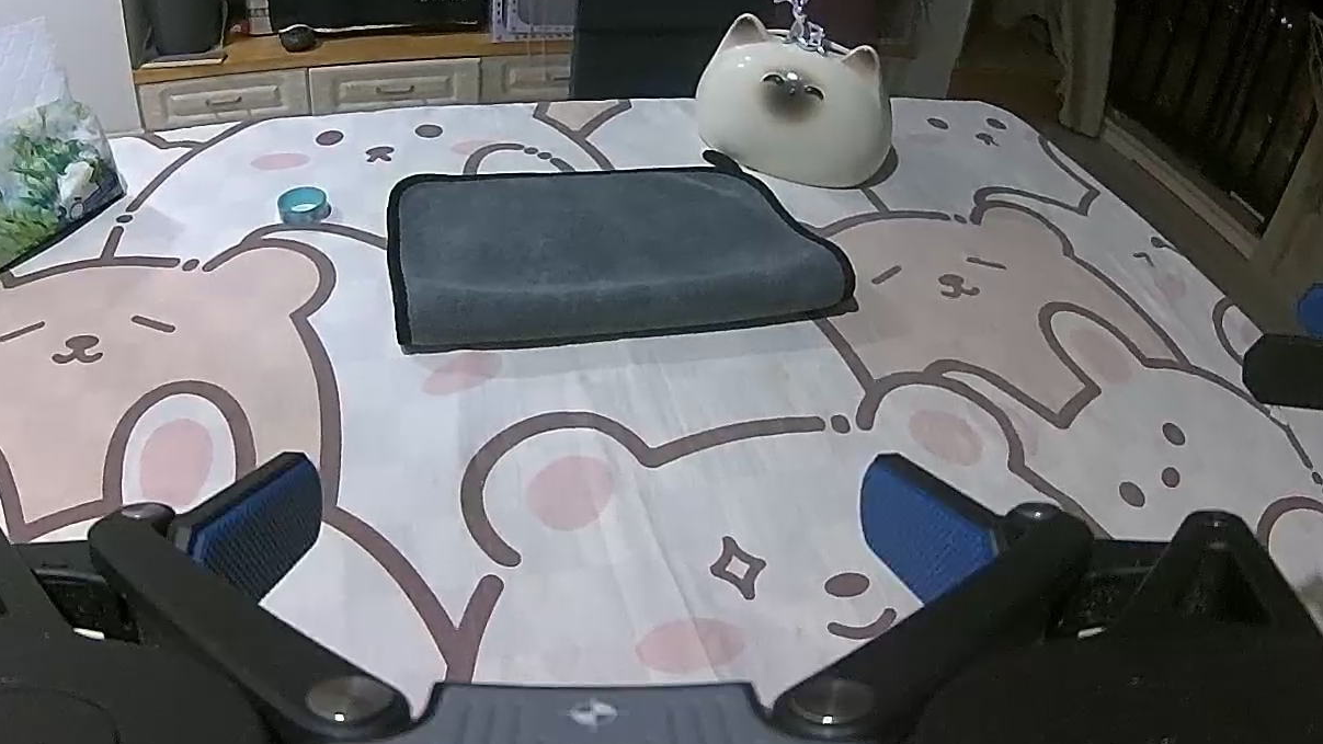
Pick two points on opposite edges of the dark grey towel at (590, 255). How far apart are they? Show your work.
True size ≈ 30.2 cm
Edges: (389, 264), (834, 246)
Apparent size = √((834 − 389)² + (264 − 246)²) = 445 px
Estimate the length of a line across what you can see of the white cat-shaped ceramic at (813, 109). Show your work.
True size ≈ 17.2 cm
Edges: (701, 79), (890, 130)
Apparent size = √((890 − 701)² + (130 − 79)²) = 196 px
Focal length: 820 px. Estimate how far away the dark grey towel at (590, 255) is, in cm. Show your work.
Depth = focal length × true size ÷ apparent size = 820 × 30.2 ÷ 445 = 55.6 cm
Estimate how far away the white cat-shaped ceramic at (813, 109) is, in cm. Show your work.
Depth = focal length × true size ÷ apparent size = 820 × 17.2 ÷ 196 = 72.0 cm
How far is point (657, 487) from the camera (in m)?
0.416
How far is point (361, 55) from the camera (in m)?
2.160
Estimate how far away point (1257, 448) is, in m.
0.445
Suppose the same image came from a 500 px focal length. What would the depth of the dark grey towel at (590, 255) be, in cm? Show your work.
Depth = focal length × true size ÷ apparent size = 500 × 30.2 ÷ 445 = 33.9 cm
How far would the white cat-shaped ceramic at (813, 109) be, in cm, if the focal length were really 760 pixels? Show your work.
Depth = focal length × true size ÷ apparent size = 760 × 17.2 ÷ 196 = 66.7 cm
